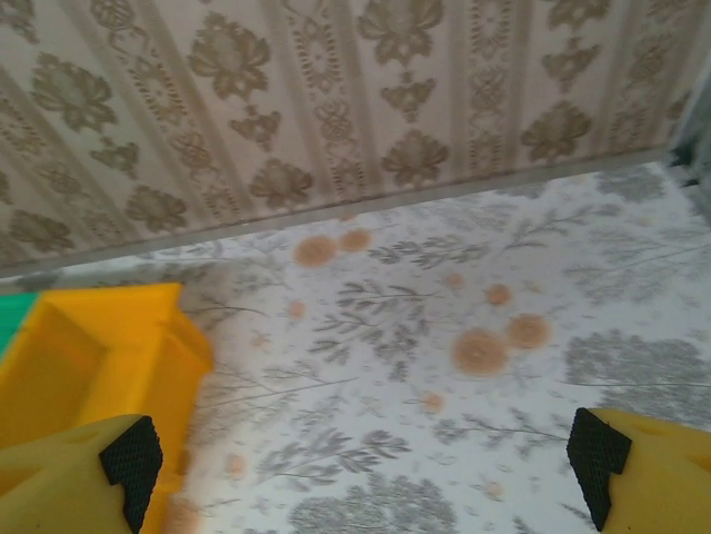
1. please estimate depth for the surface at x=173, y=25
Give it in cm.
Roughly 32.9 centimetres
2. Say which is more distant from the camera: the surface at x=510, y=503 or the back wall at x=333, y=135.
The back wall at x=333, y=135
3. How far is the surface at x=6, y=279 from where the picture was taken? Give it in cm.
Roughly 47.8 centimetres
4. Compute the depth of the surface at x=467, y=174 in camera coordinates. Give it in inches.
Roughly 18.1 inches
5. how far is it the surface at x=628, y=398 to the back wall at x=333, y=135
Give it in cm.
Roughly 32.1 centimetres
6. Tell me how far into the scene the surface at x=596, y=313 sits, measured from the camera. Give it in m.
Roughly 0.329 metres
